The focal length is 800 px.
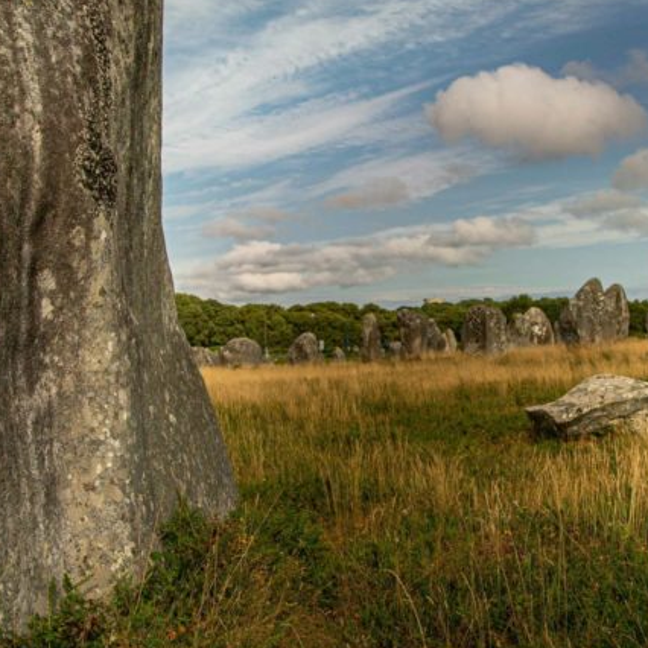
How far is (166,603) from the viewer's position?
4.35m

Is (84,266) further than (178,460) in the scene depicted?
No

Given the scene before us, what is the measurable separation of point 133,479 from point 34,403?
680 mm

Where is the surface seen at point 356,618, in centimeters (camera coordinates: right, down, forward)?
(18, 160, 444)

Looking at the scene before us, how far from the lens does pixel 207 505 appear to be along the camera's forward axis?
17.0 feet

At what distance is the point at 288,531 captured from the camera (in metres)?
5.37

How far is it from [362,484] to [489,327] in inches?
904

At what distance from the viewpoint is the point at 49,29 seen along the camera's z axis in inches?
154

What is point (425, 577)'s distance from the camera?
4.66 m

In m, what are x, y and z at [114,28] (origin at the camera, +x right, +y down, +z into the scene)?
(-1.12, -1.59, 4.25)

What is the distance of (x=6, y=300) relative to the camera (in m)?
3.89

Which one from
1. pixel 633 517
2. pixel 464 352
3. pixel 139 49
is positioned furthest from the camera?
pixel 464 352

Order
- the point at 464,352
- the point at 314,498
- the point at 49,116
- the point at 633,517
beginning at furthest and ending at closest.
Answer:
1. the point at 464,352
2. the point at 314,498
3. the point at 633,517
4. the point at 49,116

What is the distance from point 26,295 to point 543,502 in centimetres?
408

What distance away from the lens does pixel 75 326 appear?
416cm

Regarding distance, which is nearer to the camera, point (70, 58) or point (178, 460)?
point (70, 58)

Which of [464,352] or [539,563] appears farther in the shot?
[464,352]

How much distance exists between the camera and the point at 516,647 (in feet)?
12.8

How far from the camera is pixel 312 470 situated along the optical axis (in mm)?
7863

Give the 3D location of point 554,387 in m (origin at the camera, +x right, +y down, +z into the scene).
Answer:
(4.37, 1.19, 15.02)

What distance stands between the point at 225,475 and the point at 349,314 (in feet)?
232

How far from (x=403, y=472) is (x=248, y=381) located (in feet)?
45.9

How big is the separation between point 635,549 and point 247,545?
2.36 m
